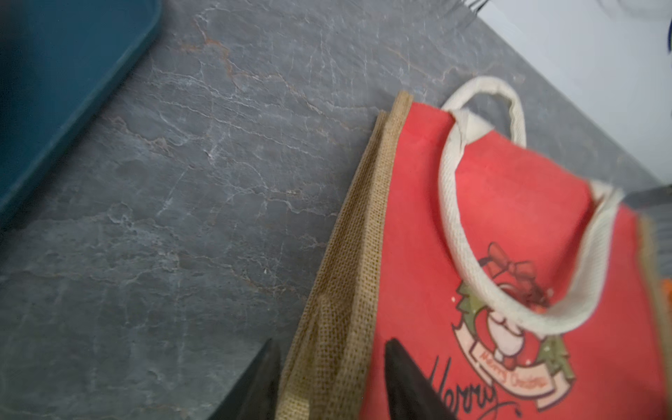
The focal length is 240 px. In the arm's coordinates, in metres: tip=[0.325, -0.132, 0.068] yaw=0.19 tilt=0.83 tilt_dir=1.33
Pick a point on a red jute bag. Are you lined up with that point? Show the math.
Red jute bag: at (521, 308)
Going straight down, the gripper lands at: (293, 321)
Gap right in the picture ≈ 0.150 m
Gap up in the picture ≈ 0.005 m
Picture right, in the arm's axes = (cos(yaw), sin(yaw)) = (cos(0.19), sin(0.19)) = (0.982, 0.189)
Picture up, in the arm's axes = (-sin(yaw), cos(yaw)) = (-0.189, 0.982)
Move = gap right × picture right + gap up × picture up = 0.150 × (0.982, 0.189) + 0.005 × (-0.189, 0.982) = (0.146, 0.033) m
Goal = tip + move = (0.325, -0.132) + (0.146, 0.033) = (0.471, -0.099) m
Distance to move = √(0.146² + 0.033²) = 0.150 m
Lined up (within 0.02 m)? 0.150 ≥ 0.02, so no
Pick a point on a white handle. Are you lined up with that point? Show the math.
White handle: at (570, 312)
Going straight down, the gripper lands at: (293, 321)
Gap right in the picture ≈ 0.197 m
Gap up in the picture ≈ 0.000 m
Picture right, in the arm's axes = (cos(yaw), sin(yaw)) = (cos(0.19), sin(0.19)) = (0.982, 0.189)
Picture up, in the arm's axes = (-sin(yaw), cos(yaw)) = (-0.189, 0.982)
Move = gap right × picture right + gap up × picture up = 0.197 × (0.982, 0.189) + 0.000 × (-0.189, 0.982) = (0.193, 0.037) m
Goal = tip + move = (0.325, -0.132) + (0.193, 0.037) = (0.518, -0.095) m
Distance to move = √(0.193² + 0.037²) = 0.197 m
Lined up (within 0.02 m)? 0.197 ≥ 0.02, so no
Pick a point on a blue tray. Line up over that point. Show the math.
Blue tray: at (73, 46)
Going straight down, the gripper lands at: (293, 321)
Gap right in the picture ≈ -0.134 m
Gap up in the picture ≈ 0.146 m
Picture right, in the arm's axes = (cos(yaw), sin(yaw)) = (cos(0.19), sin(0.19)) = (0.982, 0.189)
Picture up, in the arm's axes = (-sin(yaw), cos(yaw)) = (-0.189, 0.982)
Move = gap right × picture right + gap up × picture up = -0.134 × (0.982, 0.189) + 0.146 × (-0.189, 0.982) = (-0.159, 0.118) m
Goal = tip + move = (0.325, -0.132) + (-0.159, 0.118) = (0.166, -0.014) m
Distance to move = √((-0.159)² + 0.118²) = 0.198 m
Already lined up (within 0.02 m)? 0.198 ≥ 0.02, so no
